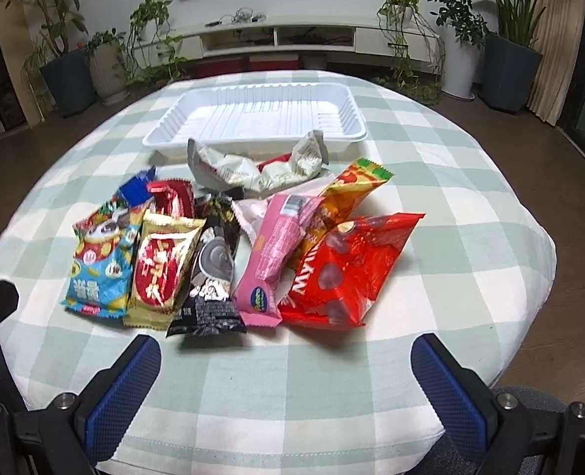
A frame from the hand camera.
Question: i need the depth for the bench @ column 458, row 253
Round it.
Answer: 25 cm.

Question: Could you check if the red bag @ column 349, row 268 is closer to the camera than 30 cm?
Answer: Yes.

Question: Depth-wise, pixel column 290, row 247 or pixel column 295, row 23: which comes first?
Answer: Pixel column 290, row 247.

